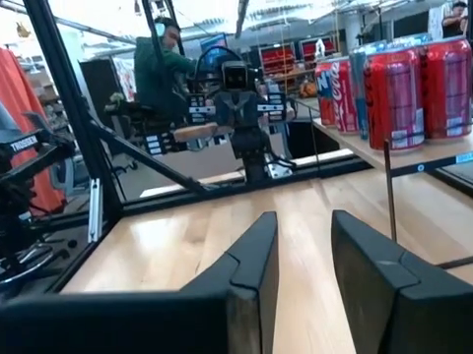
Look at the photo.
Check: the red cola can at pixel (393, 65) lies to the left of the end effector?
nope
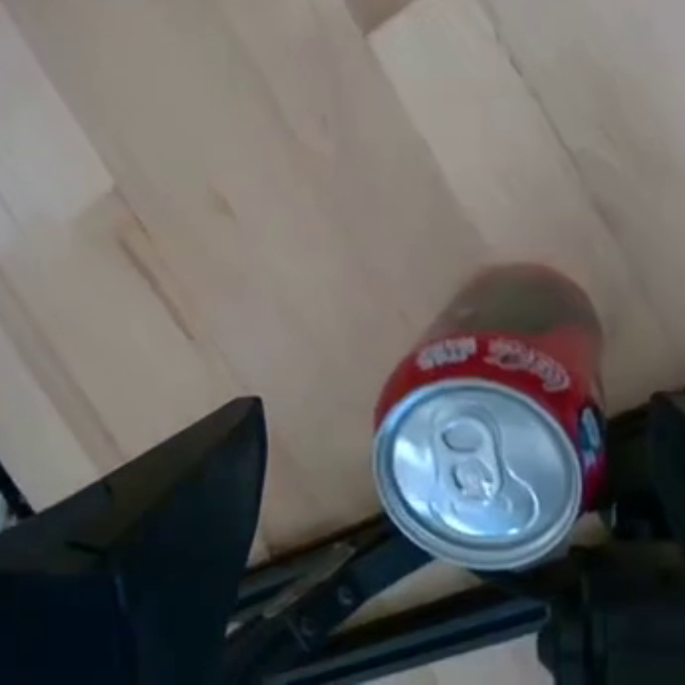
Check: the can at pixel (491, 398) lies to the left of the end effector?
nope
